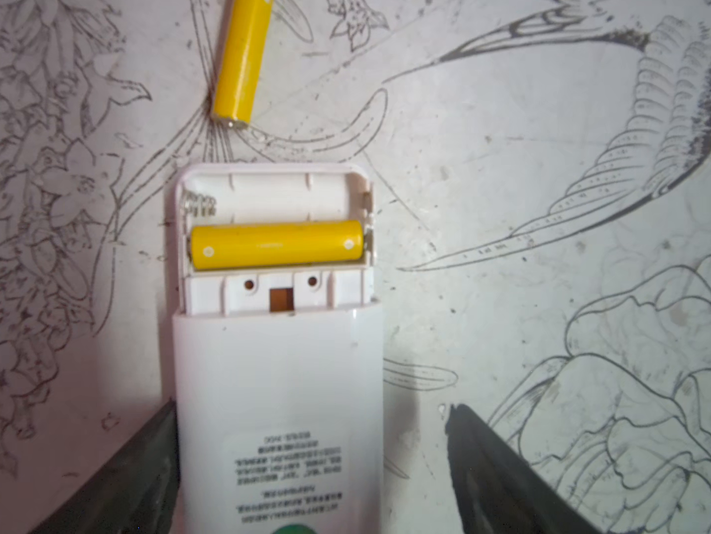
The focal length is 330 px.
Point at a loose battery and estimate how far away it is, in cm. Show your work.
Location: (248, 33)
Edge pixels: (226, 29), (266, 37)
Size in the image = √((266 - 226)² + (37 - 29)²) = 41 px
Physical size ≈ 1.0 cm
Depth = focal length × physical size / size in the image = 330 × 1.0 / 41 = 8.0 cm
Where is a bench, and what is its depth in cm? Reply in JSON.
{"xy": [528, 148], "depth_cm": 10.9}
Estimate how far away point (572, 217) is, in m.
0.112
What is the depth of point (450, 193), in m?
0.106
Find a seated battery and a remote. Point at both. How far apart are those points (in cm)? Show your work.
Seated battery: at (276, 251), depth ≈ 8.6 cm
Remote: at (276, 380), depth ≈ 8.3 cm
Gap across the image ≈ 3.0 cm
Depth gap = 8.6 - 8.3 = 0.3 cm
Total distance = √(gap across the image² + depth gap²) = √(3.0² + 0.3²) = 3.0 cm
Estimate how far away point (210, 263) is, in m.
0.084
